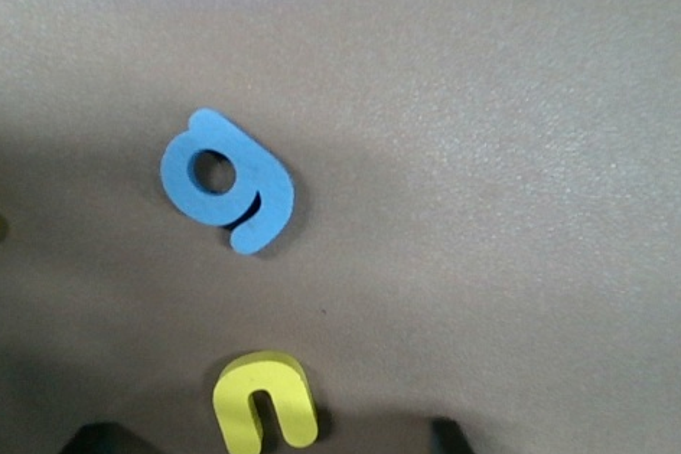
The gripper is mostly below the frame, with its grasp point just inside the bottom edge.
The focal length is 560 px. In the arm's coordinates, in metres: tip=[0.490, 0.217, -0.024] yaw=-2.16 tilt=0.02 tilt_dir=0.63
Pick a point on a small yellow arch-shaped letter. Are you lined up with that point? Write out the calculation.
Small yellow arch-shaped letter: at (271, 372)
Where the gripper would land: (272, 433)
Offset right in the image ≈ 0.002 m
Offset up in the image ≈ 0.028 m
Image right, in the arm's axes = (cos(yaw), sin(yaw)) = (cos(-2.16), sin(-2.16)) = (-0.556, -0.831)
Image up, in the arm's axes = (-sin(yaw), cos(yaw)) = (0.831, -0.556)
Move = offset right · image right + offset up · image up = 0.002 · (-0.556, -0.831) + 0.028 · (0.831, -0.556) = (0.022, -0.017) m
New position = tip + move = (0.490, 0.217) + (0.022, -0.017) = (0.512, 0.200) m
Length of the move = √(0.022² + (-0.017)²) = 0.028 m
Lined up (within 0.02 m)? 0.028 ≥ 0.02, so no
